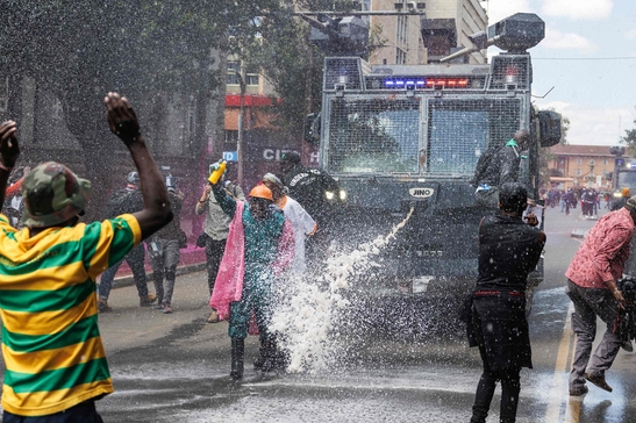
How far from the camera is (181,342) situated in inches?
389

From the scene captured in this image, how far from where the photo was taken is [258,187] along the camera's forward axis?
8149 millimetres

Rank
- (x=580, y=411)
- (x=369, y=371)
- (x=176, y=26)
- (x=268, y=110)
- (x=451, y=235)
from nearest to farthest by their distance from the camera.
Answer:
(x=580, y=411)
(x=369, y=371)
(x=451, y=235)
(x=176, y=26)
(x=268, y=110)

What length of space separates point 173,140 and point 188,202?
8.99 ft

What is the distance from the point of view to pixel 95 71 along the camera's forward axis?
19.0 metres

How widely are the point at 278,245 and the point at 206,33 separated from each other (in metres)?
14.2

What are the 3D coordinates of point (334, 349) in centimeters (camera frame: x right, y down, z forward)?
(16, 132, 919)

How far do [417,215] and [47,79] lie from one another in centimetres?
1099

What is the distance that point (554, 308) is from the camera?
13.1 metres

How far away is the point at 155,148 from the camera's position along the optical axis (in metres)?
30.8

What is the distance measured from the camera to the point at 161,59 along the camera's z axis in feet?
68.3

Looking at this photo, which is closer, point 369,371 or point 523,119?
point 369,371

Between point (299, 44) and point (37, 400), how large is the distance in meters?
30.1

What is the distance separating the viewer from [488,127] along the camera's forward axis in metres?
10.6

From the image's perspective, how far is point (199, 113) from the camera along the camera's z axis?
35.5 metres

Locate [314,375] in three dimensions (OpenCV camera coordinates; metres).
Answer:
(-0.03, 1.40, 8.15)

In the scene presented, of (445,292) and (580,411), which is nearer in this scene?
(580,411)

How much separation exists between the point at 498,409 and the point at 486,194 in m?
3.37

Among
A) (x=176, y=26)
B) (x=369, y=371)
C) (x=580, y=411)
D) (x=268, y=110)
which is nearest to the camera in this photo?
(x=580, y=411)

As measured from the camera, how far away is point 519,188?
19.0 ft

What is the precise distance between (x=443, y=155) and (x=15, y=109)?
13.3 meters

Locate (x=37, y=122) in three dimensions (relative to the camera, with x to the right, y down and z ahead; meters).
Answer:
(-6.67, -2.12, 22.87)

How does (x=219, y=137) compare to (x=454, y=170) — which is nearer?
(x=454, y=170)
